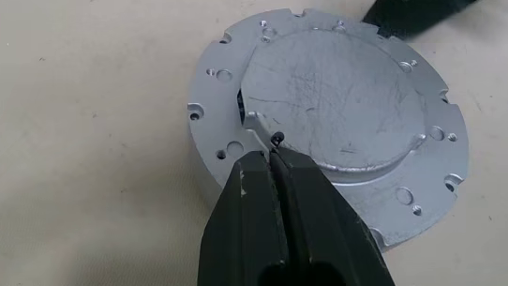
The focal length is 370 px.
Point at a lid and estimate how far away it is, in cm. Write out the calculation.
Position in the image: (339, 100)
Edge pixels: (197, 65), (467, 174)
Span in pixels = √((467 − 197)² + (174 − 65)²) = 291 px
Physical span ≈ 9.1 cm
Depth = focal length × physical span / span in pixels = 370 × 9.1 / 291 = 11.6 cm
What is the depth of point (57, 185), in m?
0.120
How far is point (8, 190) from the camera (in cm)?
11.7
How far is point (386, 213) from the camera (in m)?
0.103
